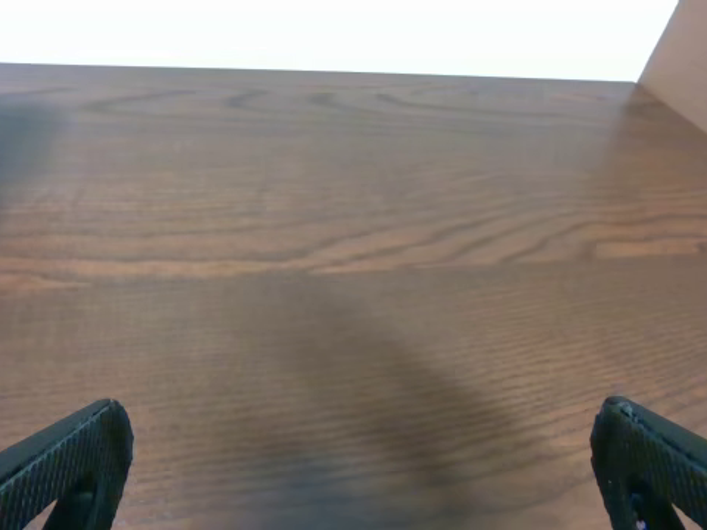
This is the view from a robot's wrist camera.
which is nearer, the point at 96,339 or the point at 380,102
The point at 96,339.
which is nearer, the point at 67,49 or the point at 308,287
The point at 308,287.
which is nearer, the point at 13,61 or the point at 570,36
The point at 13,61.
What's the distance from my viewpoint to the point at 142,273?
Around 31.0 cm.
